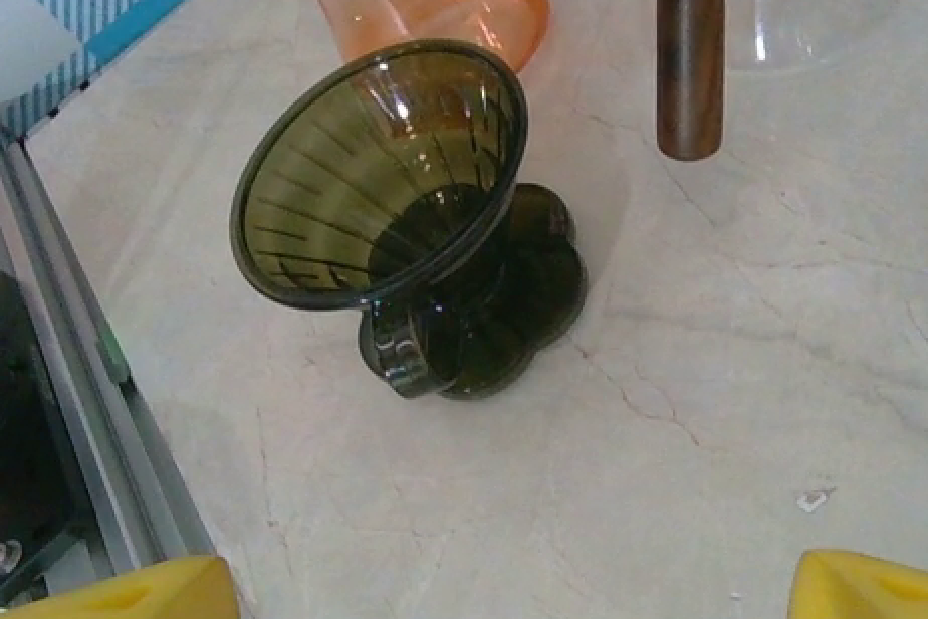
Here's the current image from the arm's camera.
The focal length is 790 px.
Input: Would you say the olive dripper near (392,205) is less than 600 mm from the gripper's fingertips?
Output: yes
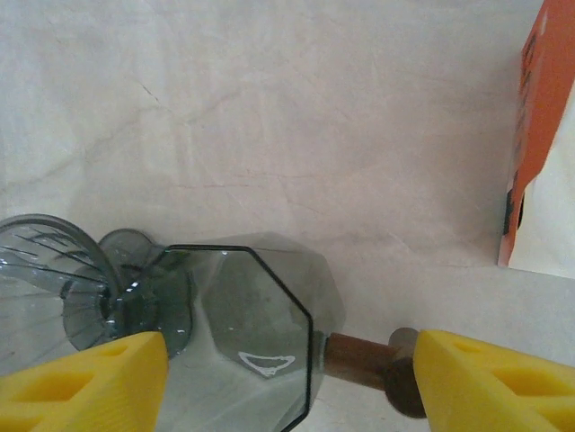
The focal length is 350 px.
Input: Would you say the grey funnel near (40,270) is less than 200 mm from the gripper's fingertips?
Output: yes
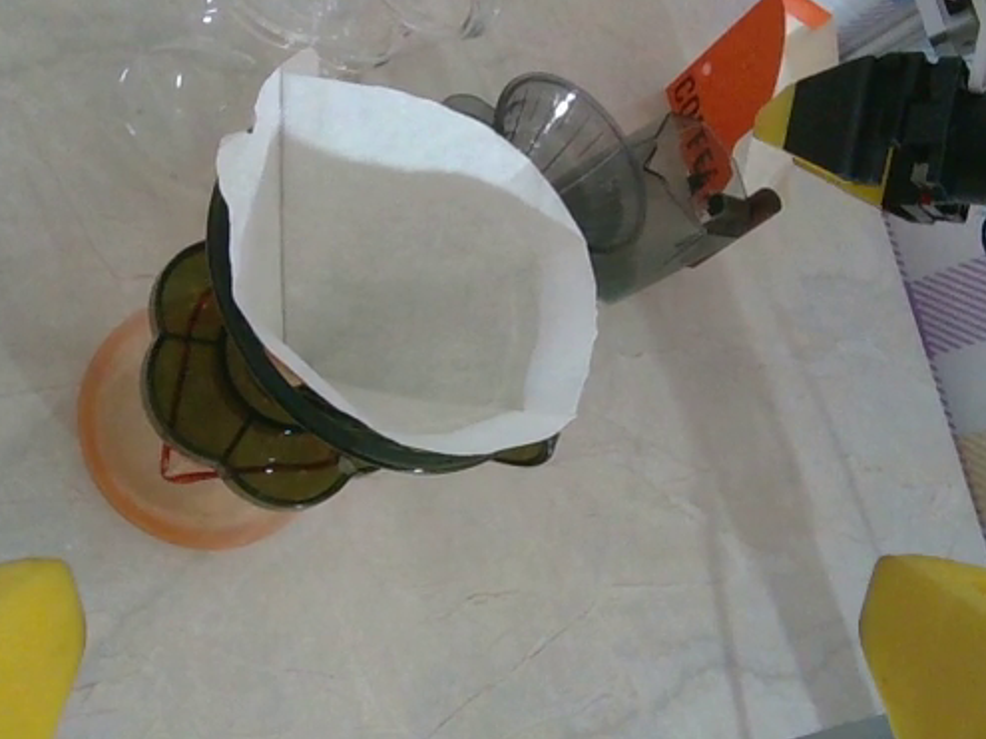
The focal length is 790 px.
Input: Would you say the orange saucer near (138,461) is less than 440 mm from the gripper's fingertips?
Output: yes
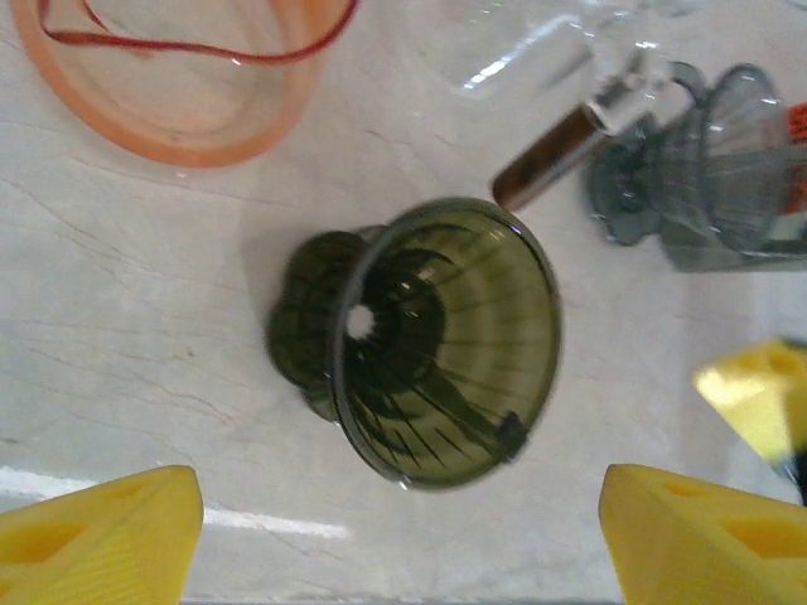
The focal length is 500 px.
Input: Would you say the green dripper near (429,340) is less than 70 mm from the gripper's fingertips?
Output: no
